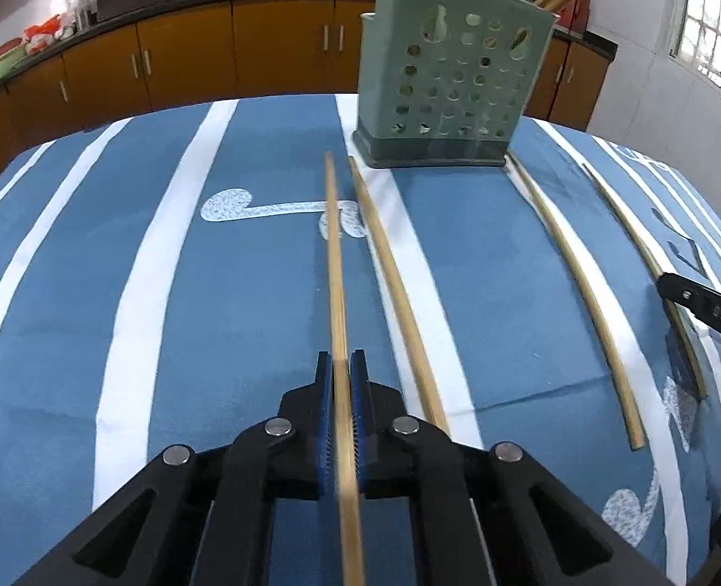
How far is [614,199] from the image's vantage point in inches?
10.12

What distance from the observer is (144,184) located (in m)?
0.195

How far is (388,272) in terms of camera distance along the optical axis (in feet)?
0.531

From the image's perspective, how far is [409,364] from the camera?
136 millimetres

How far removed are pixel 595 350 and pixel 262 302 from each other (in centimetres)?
17.5

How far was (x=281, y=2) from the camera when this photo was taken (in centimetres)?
81.1

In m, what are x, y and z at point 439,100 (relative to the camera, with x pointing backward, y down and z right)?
(-0.191, -0.128, 0.054)

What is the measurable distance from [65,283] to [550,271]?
0.957 ft

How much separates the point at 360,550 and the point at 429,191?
204 mm

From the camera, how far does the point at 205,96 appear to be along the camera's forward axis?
103.7 centimetres

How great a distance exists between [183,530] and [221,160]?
0.235 metres

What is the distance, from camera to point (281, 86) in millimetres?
1098

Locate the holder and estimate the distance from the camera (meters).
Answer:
[450,86], 0.183 meters

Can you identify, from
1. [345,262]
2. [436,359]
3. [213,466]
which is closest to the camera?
[213,466]

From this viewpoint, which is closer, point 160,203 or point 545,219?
point 160,203

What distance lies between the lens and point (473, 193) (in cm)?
21.8

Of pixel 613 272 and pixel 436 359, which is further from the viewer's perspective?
pixel 613 272

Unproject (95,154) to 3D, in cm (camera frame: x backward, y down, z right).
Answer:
(-22.2, -13.1, -25.3)
